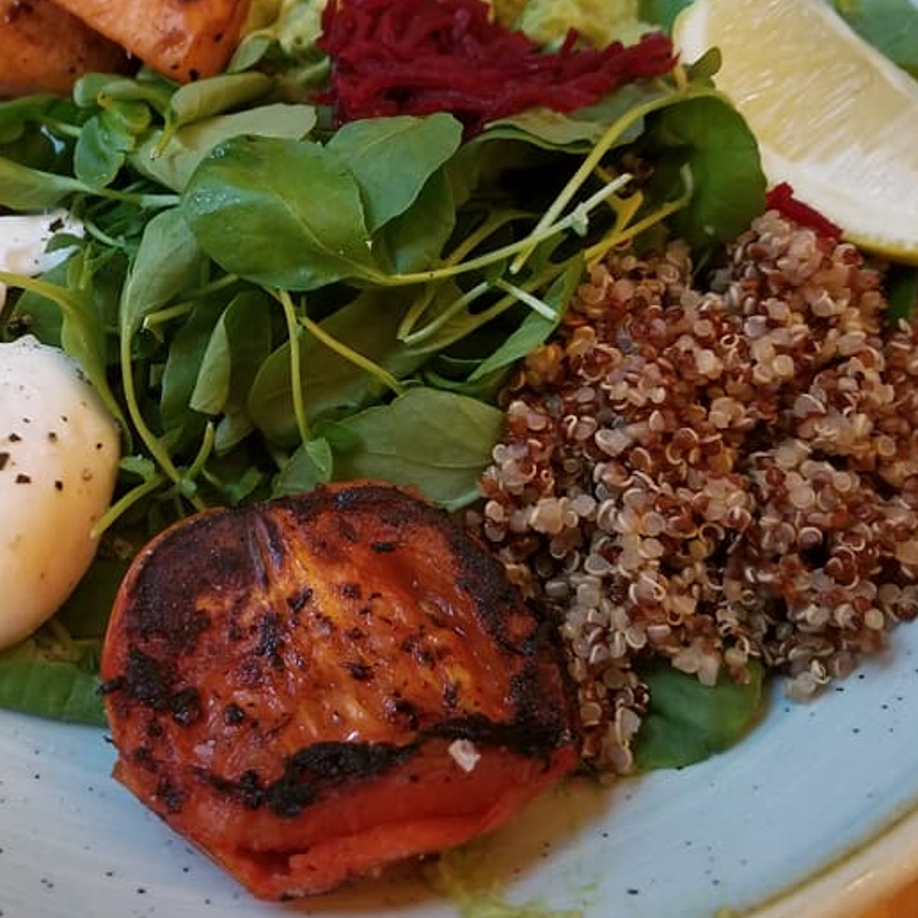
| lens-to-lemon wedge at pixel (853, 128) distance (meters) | 0.317 |
